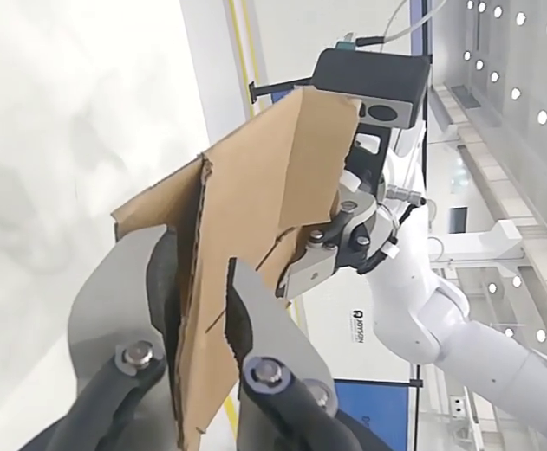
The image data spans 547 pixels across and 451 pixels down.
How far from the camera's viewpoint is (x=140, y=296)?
0.101 meters

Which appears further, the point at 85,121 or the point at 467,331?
the point at 467,331

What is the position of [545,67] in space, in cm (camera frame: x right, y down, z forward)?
(352.9, -204.4, 599.3)

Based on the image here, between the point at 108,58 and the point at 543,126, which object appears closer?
the point at 108,58

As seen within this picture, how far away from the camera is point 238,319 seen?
111mm

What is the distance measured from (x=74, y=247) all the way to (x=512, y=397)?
1.840 ft

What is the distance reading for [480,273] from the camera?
625.4 centimetres

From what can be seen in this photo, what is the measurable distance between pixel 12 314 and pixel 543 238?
22.033 feet

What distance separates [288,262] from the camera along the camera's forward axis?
0.263 m

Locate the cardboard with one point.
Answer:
(234, 235)

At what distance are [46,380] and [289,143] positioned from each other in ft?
0.862

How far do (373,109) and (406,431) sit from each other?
4031mm

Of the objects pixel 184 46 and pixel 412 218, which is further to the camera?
pixel 184 46

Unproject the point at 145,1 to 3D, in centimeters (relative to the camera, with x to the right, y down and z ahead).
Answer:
(-14.8, -26.1, 48.4)

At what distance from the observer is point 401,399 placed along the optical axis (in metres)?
3.728

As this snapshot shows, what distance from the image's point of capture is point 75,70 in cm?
35.6

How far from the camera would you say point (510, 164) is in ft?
21.699

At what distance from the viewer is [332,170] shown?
212 mm
